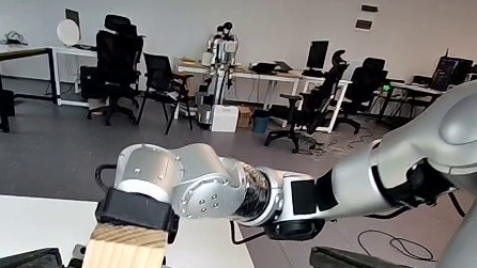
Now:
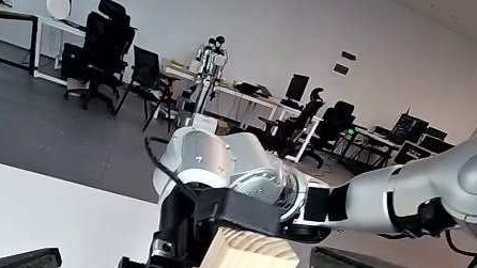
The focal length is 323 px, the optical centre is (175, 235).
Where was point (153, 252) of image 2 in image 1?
moved
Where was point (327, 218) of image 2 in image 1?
moved
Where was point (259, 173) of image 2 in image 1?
moved
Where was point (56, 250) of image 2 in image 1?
on the gripper
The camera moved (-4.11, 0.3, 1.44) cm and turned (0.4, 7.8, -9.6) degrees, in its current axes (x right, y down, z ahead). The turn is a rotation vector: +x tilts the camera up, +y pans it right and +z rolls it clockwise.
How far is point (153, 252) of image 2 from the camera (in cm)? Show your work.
Same point in image 1: it moved, so can't triangulate
Depth by eye ≈ 22.0 cm
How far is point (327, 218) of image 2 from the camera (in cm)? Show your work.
Same point in image 1: it moved, so can't triangulate
Depth by eye ≈ 35.3 cm
